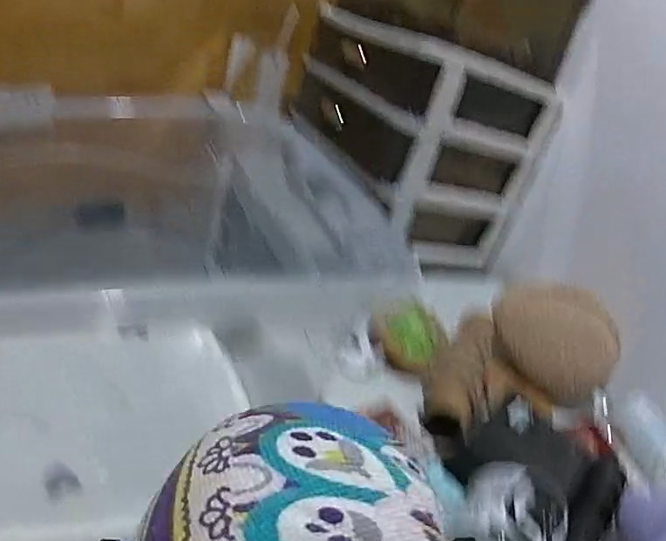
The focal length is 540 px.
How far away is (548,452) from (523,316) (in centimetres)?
18.7

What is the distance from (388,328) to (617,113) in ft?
1.336

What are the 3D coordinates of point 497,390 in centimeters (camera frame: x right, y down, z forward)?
(15.3, 10.5, 46.8)

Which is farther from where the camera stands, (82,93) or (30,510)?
(82,93)

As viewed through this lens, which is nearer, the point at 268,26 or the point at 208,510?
the point at 208,510

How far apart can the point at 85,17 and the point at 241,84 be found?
12.90 inches

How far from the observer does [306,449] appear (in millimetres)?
106

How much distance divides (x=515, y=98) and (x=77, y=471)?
62.9 cm

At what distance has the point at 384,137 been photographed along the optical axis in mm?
647

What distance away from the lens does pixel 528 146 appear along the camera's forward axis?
684mm

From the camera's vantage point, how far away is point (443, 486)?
372 millimetres

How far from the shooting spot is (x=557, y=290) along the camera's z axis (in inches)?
22.52

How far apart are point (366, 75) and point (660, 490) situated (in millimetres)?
580

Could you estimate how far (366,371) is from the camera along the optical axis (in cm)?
50.2

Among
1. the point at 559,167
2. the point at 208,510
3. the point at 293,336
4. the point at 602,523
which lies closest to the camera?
the point at 208,510

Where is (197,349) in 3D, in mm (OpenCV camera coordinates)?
(-123, 70, 471)

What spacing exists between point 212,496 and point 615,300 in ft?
2.031

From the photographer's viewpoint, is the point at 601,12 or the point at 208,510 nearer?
the point at 208,510

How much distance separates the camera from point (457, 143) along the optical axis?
25.13 inches

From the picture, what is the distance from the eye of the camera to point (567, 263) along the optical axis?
665 mm

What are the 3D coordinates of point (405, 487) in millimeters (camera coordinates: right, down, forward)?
(16, 45, 105)

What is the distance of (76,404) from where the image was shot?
0.379 m

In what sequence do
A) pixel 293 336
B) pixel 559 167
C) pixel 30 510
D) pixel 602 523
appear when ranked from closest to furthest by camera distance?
1. pixel 30 510
2. pixel 602 523
3. pixel 293 336
4. pixel 559 167
